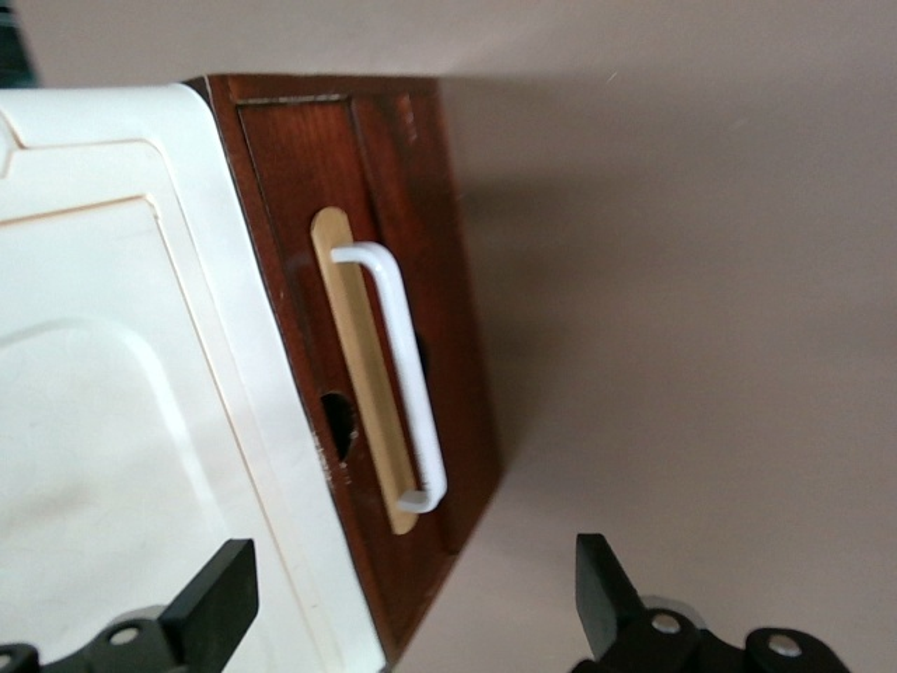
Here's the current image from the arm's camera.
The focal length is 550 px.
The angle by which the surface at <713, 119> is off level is 0°.
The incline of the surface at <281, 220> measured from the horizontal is 90°.
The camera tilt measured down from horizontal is 54°.
